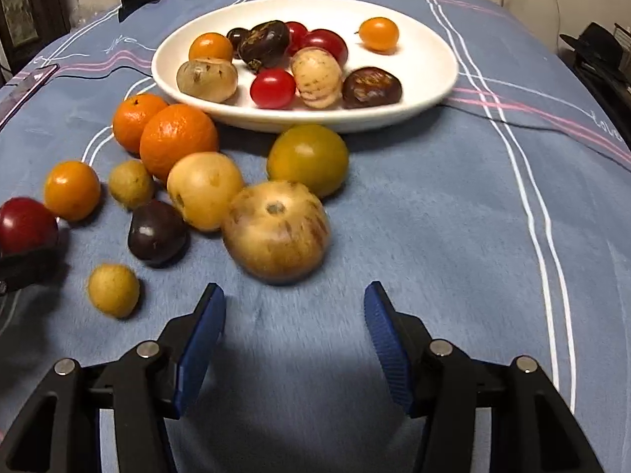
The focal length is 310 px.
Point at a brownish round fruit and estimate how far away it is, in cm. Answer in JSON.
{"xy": [276, 229], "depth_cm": 11.7}
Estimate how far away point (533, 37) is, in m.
0.34
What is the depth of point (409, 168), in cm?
17.1
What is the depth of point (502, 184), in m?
0.16
